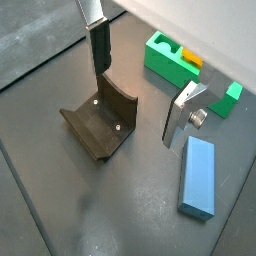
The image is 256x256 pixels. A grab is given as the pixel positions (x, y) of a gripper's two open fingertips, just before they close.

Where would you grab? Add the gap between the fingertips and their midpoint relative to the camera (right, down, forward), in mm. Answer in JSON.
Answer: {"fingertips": [[175, 171], [214, 186]], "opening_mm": 71, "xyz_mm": [129, 70, 288]}

